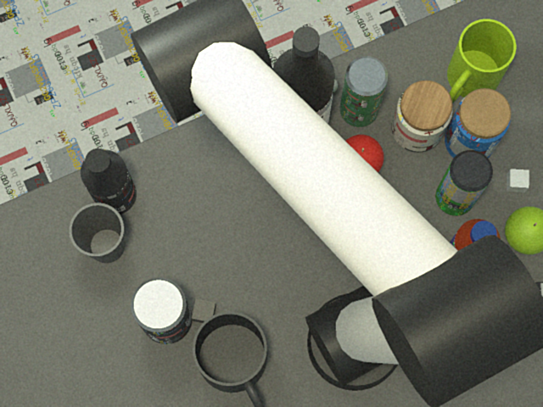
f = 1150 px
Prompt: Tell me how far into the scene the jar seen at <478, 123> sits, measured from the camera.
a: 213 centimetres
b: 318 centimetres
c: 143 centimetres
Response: c: 143 centimetres

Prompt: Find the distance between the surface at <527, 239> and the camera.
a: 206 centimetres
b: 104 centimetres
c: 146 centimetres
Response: c: 146 centimetres

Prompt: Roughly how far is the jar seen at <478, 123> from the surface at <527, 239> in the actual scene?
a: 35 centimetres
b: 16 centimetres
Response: b: 16 centimetres

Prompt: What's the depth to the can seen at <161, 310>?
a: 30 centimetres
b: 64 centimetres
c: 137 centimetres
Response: c: 137 centimetres

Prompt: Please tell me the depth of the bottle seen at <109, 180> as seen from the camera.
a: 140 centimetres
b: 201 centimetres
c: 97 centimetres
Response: a: 140 centimetres

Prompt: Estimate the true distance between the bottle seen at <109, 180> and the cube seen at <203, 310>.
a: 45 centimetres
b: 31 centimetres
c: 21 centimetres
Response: c: 21 centimetres

